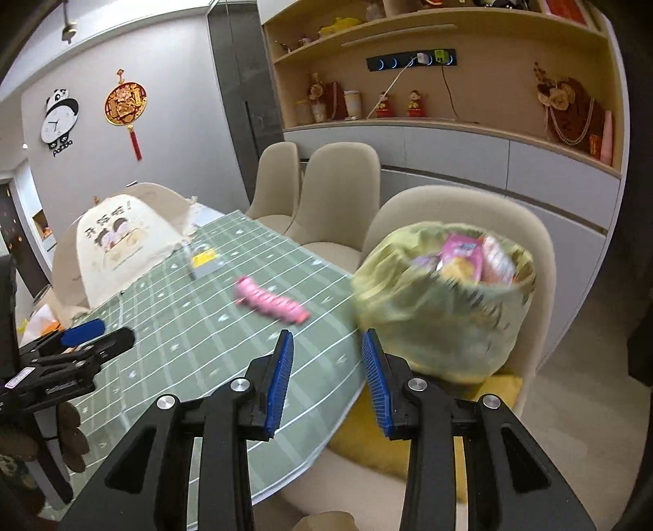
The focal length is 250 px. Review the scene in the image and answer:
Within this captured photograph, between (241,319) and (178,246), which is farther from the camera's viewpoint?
(178,246)

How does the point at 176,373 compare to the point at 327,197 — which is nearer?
the point at 176,373

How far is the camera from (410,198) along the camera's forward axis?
16.88 inches

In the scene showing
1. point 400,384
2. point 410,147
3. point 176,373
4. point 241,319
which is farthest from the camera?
point 410,147

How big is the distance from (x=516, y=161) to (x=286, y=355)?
872 millimetres

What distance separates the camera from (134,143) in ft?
4.465

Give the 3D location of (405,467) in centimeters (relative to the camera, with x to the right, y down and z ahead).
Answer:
(14.8, 36.0, 35.4)

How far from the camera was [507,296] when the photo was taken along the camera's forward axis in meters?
0.220

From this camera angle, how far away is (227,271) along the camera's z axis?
49.5 centimetres

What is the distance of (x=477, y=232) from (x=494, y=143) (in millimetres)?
503

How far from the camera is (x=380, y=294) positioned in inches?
12.11

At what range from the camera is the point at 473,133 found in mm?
638

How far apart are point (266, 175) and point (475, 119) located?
47.27 inches

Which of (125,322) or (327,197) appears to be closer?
(125,322)

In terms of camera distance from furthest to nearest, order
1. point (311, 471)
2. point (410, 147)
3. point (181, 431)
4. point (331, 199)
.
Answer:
point (331, 199) → point (410, 147) → point (311, 471) → point (181, 431)

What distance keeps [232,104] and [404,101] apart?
1.405m

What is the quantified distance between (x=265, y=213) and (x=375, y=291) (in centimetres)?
140.1

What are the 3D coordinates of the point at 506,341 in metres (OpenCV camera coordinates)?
(0.223, 0.083, 0.248)

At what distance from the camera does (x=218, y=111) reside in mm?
1720

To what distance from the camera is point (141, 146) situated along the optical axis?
1.412 m

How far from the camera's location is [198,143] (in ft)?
5.727

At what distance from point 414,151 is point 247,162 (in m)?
1.521

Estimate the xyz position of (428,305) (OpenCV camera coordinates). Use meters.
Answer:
(0.111, 0.034, 0.261)
